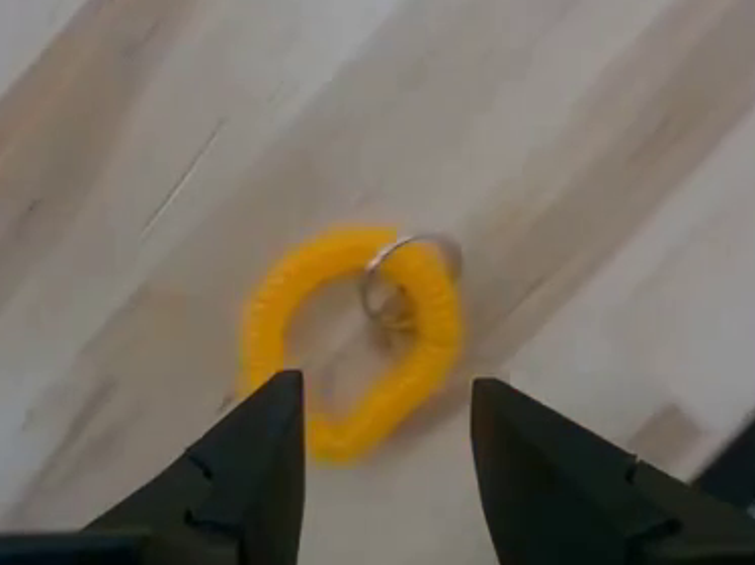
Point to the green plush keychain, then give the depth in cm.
not in this picture
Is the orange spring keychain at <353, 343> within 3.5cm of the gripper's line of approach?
yes
